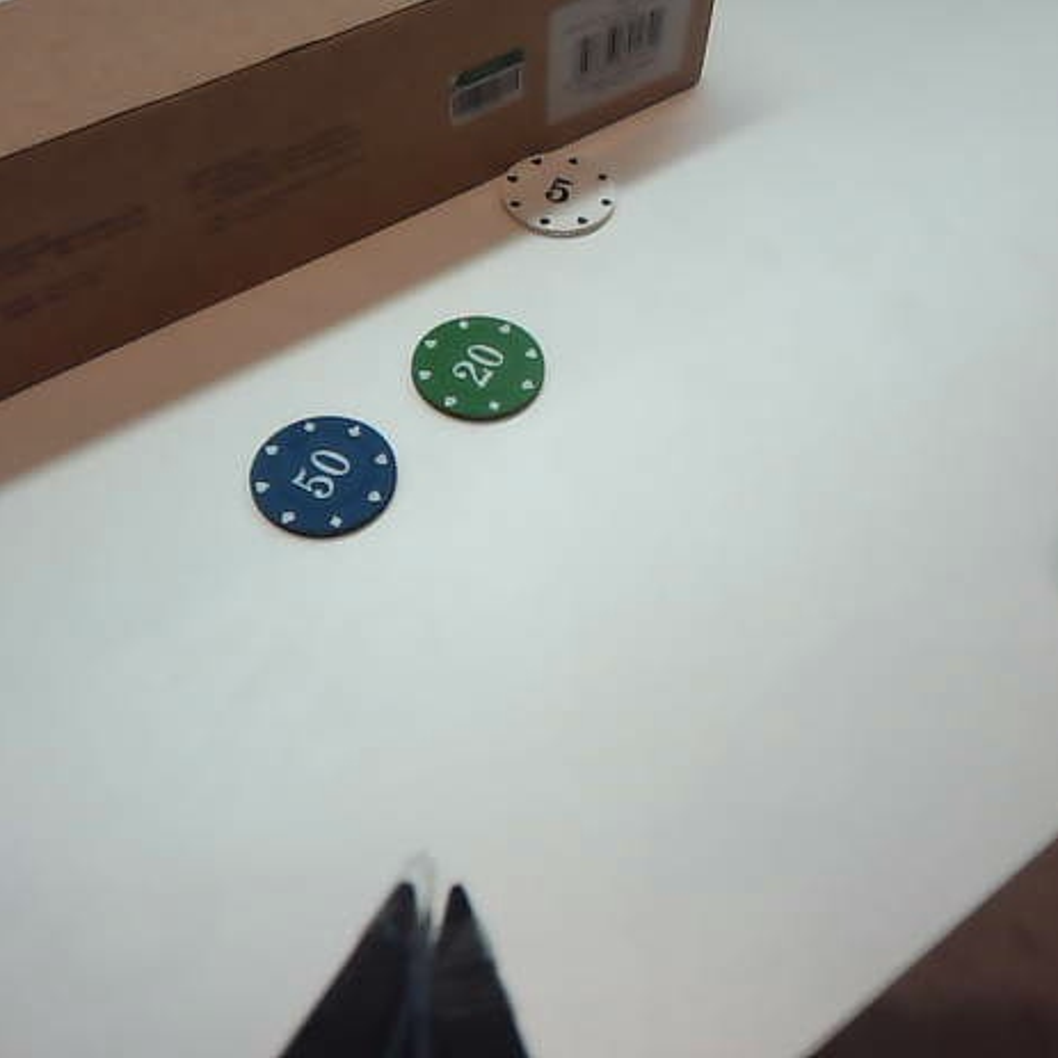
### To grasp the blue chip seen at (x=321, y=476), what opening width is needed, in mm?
38 mm

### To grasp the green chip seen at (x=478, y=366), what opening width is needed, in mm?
38 mm

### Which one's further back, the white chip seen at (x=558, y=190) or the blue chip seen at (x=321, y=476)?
The white chip

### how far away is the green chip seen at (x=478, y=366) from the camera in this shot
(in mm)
297 mm

